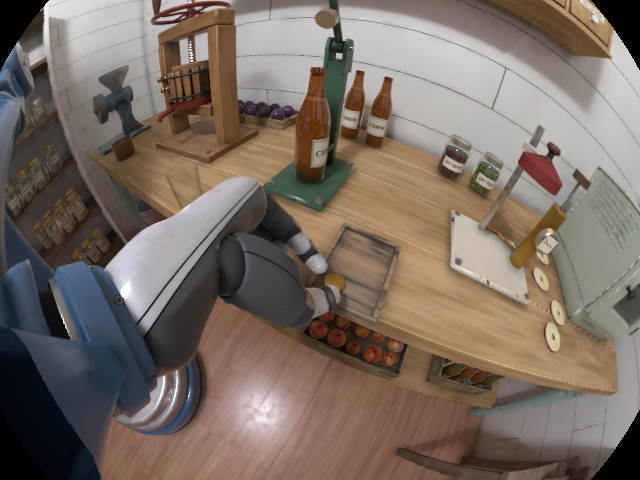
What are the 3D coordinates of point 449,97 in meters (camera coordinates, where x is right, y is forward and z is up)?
(0.395, 0.484, 0.435)

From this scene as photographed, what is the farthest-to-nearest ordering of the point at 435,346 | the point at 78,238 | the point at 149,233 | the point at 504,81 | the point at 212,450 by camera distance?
1. the point at 78,238
2. the point at 212,450
3. the point at 504,81
4. the point at 435,346
5. the point at 149,233

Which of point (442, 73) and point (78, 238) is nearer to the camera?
point (442, 73)

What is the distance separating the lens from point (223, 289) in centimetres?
9.5

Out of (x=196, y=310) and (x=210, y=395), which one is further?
(x=210, y=395)

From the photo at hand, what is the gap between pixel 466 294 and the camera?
0.293 m

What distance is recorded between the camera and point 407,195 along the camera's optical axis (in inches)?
17.57

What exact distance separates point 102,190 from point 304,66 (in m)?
1.530

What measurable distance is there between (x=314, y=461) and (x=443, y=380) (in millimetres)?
679

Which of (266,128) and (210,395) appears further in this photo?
(210,395)

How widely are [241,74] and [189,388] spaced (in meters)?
1.370

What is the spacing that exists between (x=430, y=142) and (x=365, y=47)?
0.382 m

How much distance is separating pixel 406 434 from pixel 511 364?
920 millimetres

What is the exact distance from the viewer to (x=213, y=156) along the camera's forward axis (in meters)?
0.462

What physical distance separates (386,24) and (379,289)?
735 millimetres

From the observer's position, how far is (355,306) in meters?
0.263

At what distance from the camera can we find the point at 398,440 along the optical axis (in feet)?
2.268

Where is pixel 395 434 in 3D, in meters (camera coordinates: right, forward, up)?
(0.366, 0.715, -0.944)

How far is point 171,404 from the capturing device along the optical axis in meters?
0.543

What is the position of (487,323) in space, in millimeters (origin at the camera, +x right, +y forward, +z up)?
(268, 259, -133)

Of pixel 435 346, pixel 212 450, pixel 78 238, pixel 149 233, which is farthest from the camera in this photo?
pixel 78 238

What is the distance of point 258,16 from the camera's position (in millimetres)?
491

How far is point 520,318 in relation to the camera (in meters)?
0.262
